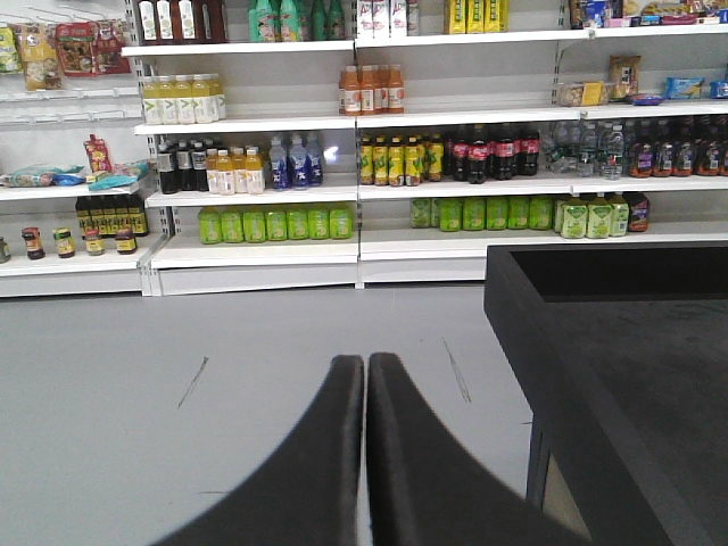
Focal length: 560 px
1. Distance of the surface at (615, 188) from the lens in m? Answer in a sentence.
The depth is 2.26 meters.
2. how far is it the surface at (501, 451) to the surface at (89, 292)
(Unit: m) Tell me briefly.
Around 1.79 meters.
3. I'd like the distance from the camera to the surface at (354, 251). (Unit: m) Answer in a sentence.
The surface at (354, 251) sits about 2.36 meters away.
